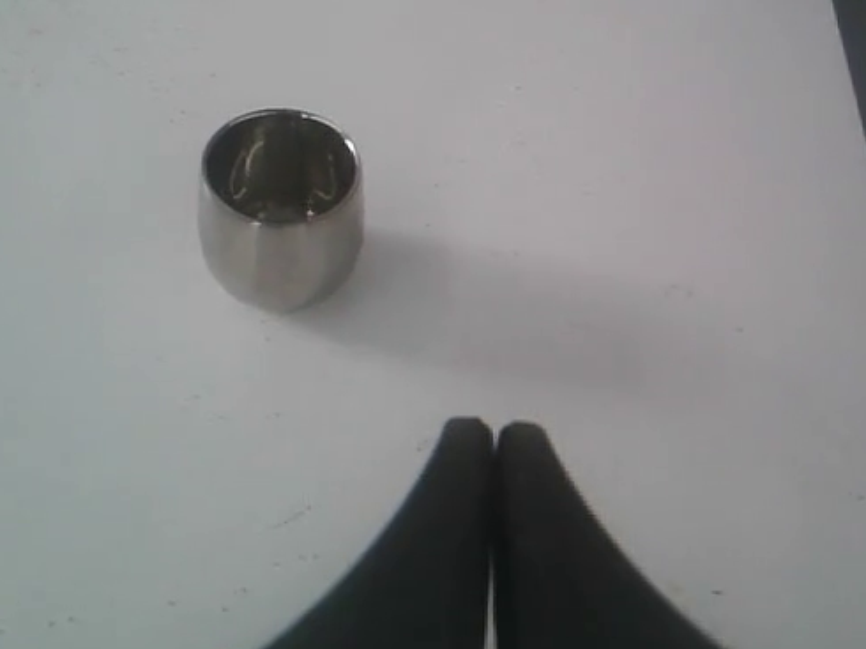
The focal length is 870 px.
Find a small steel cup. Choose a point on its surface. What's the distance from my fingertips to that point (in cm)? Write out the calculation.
Where the fingertips would meet: pixel (492, 492), depth ~ 12.0 cm
Small steel cup: pixel (276, 160), depth ~ 40.9 cm
Ahead = object depth - fingertip depth = 40.9 - 12.0 = 28.9 cm
Right of the fingertips ~ -10.2 cm
Down from the fingertips ~ -7.9 cm
Total distance = sqrt(ahead**2 + right**2 + down**2) = sqrt(28.9**2 + (-10.2)**2 + (-7.9)**2) = 31.6 cm
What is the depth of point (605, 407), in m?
0.421
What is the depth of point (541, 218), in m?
0.486
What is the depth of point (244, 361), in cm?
40.4
